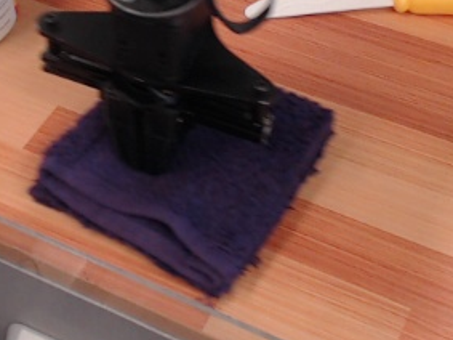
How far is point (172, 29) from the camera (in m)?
0.364
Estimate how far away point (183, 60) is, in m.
0.382
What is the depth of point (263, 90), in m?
0.383
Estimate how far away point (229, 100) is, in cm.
40.4
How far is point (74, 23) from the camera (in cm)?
40.9
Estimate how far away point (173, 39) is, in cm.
36.8
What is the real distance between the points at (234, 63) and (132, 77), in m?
0.042
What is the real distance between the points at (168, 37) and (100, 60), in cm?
4.0
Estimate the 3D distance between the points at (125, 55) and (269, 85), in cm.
5.8
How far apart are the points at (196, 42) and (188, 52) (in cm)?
1.0
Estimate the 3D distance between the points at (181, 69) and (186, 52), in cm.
0.7
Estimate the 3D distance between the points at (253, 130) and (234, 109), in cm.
1.2
